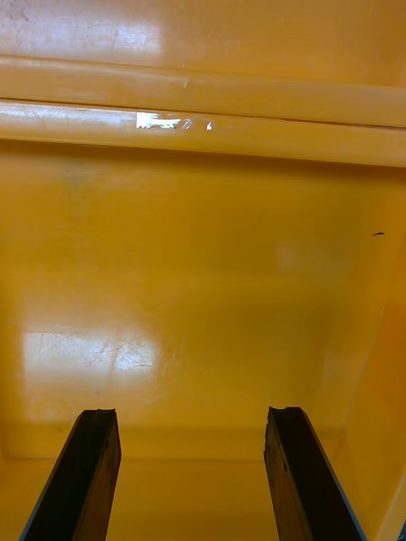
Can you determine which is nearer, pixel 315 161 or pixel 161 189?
pixel 315 161

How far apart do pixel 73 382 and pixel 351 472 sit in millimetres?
246

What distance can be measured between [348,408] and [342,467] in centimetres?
5.9

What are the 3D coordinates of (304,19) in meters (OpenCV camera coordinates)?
(0.060, -0.132, 0.179)

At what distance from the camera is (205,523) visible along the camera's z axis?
0.873 ft

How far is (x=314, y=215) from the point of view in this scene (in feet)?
0.719

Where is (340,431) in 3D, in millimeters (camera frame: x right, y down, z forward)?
(129, 150, 292)

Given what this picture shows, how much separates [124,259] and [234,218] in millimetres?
78

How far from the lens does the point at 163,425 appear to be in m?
0.282

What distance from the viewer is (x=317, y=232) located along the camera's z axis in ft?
0.734

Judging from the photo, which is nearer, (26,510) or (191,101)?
(191,101)

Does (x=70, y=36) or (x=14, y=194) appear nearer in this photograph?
(x=70, y=36)

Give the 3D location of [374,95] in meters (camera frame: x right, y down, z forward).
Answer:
(0.073, -0.068, 0.134)

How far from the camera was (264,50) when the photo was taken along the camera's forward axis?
0.603 feet

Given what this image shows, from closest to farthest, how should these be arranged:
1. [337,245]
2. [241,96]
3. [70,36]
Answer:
[241,96] < [70,36] < [337,245]

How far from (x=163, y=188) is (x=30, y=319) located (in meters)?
0.136

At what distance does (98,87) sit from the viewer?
0.131 m

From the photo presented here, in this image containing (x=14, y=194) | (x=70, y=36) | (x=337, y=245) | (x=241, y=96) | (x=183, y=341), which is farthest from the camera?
(x=183, y=341)

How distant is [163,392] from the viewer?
0.881 ft

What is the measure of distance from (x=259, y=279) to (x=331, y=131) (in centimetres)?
11.7

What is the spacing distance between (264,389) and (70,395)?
0.157m

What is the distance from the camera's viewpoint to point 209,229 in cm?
22.0

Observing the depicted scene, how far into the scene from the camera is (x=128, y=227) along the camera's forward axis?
0.712 feet
